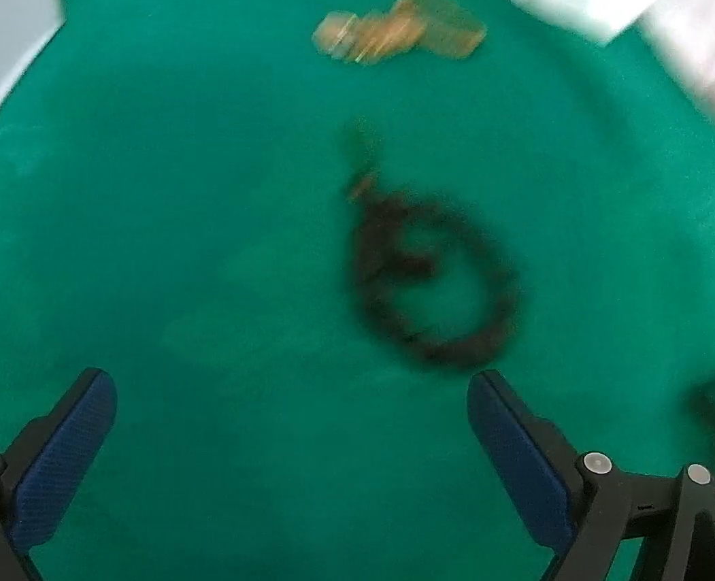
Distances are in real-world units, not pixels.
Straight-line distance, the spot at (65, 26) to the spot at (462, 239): 24.4 cm.
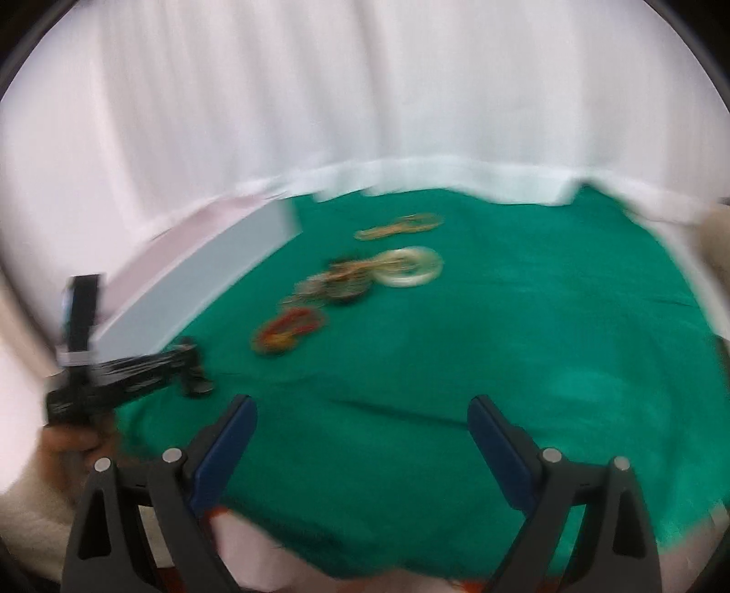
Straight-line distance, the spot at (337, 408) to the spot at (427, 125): 58.5 cm.
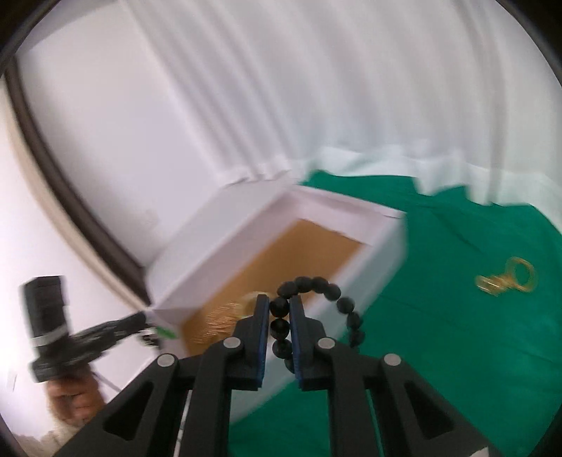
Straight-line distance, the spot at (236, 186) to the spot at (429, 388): 99.4 cm.
